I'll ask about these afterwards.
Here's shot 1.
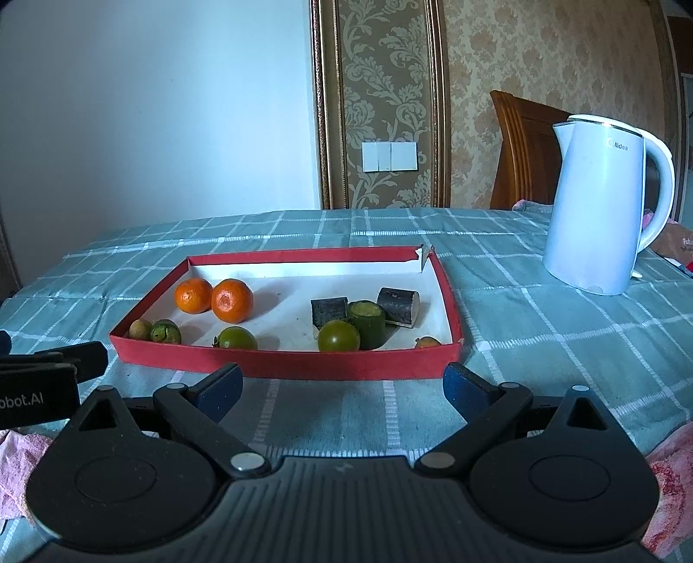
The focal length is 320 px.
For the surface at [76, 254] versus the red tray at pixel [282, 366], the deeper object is the surface at [76, 254].
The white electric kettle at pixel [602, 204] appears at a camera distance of 30.0 centimeters.
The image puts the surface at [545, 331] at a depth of 27.8 centimeters.
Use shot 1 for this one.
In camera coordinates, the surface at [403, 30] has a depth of 72.4 centimeters.
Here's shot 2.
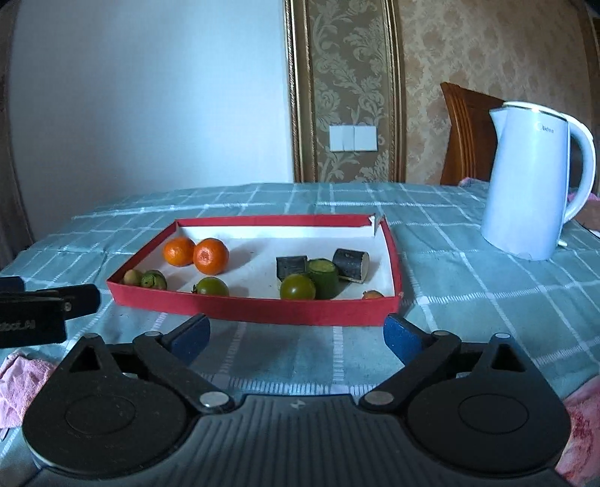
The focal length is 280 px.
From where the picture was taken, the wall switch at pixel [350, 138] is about 89.1 centimeters away.
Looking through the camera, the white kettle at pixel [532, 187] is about 28.9 centimeters away.
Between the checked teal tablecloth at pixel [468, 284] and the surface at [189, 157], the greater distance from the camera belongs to the surface at [189, 157].
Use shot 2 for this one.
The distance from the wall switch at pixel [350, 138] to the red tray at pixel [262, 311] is 80.8 centimeters.
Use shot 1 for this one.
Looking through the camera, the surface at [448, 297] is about 28.9 centimeters away.
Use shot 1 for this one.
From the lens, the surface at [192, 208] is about 90.8 centimeters away.
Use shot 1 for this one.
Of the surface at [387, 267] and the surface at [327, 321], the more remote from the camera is the surface at [387, 267].
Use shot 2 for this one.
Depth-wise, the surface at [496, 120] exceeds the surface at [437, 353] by 24.2 centimeters.
